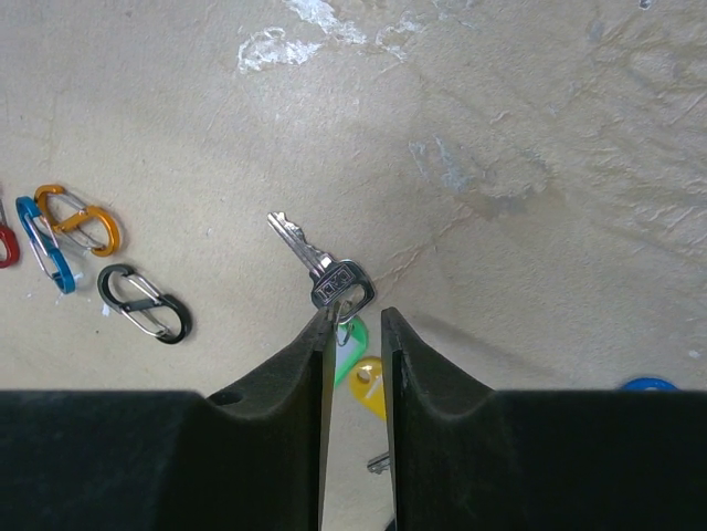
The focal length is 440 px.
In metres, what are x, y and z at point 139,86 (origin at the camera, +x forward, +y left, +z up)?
(0.178, 0.092, 0.076)

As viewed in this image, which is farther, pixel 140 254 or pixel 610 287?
pixel 140 254

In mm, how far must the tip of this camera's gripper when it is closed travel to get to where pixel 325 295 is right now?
29

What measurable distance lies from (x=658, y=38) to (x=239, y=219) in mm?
155

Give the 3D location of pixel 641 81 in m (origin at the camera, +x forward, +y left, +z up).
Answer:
(0.126, -0.083, 0.056)

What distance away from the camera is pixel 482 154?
0.477 ft

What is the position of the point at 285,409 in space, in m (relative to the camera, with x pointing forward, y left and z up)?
(0.064, 0.011, -0.020)

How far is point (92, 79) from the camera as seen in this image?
18.4 centimetres

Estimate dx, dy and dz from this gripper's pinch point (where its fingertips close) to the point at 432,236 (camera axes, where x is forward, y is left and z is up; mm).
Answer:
(9, -27, 29)

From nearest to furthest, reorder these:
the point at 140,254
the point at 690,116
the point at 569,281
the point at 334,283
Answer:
the point at 690,116 < the point at 569,281 < the point at 334,283 < the point at 140,254

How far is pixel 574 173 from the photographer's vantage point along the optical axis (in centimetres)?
13.8

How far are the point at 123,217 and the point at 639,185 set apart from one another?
208 mm

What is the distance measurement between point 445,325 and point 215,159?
114 mm

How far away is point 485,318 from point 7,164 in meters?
0.238

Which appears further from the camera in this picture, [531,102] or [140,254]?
[140,254]

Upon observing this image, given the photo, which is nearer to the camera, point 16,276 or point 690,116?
point 690,116

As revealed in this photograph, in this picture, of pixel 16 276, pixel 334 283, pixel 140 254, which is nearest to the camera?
pixel 334 283

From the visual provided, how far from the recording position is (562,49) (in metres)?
0.130

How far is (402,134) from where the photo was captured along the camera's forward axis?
0.497 feet

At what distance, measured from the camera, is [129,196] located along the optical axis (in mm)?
195

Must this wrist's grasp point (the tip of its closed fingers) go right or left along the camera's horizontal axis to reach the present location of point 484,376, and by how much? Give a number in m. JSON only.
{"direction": "right", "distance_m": 0.049}

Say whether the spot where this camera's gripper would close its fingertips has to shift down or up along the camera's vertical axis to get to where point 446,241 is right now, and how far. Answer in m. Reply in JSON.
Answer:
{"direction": "up", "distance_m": 0.026}

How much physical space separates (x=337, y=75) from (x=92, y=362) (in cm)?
19.9

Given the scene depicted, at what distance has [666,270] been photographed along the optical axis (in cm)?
13.8

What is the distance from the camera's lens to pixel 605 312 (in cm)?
14.7

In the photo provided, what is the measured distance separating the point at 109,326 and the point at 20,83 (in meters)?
0.120

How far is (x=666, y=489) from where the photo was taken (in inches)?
1.18
